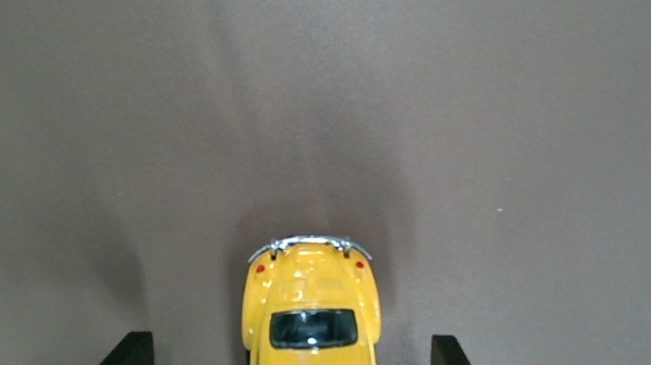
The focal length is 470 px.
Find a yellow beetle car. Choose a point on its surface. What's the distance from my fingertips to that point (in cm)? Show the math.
Where the fingertips would meet: at (296, 346), depth ≈ 16.4 cm
Yellow beetle car: at (309, 318), depth ≈ 14.3 cm
Ahead = object depth - fingertip depth = 14.3 - 16.4 = -2.1 cm
Right of the fingertips ≈ 0.5 cm
Down from the fingertips ≈ -1.6 cm
Total distance = √(ahead² + right² + down²) = √((-2.1)² + 0.5² + (-1.6)²) = 2.7 cm
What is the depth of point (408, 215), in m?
0.171
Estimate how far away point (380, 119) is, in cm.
16.6
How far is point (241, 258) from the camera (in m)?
0.167
